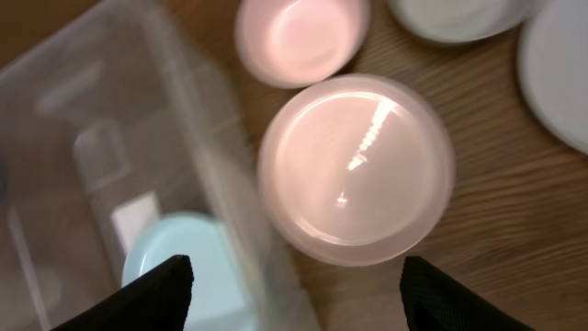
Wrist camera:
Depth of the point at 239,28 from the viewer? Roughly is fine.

around 32cm

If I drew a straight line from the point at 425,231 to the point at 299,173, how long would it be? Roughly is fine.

around 14cm

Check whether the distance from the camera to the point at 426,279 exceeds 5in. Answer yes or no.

no

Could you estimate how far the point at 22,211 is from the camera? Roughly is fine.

around 45cm

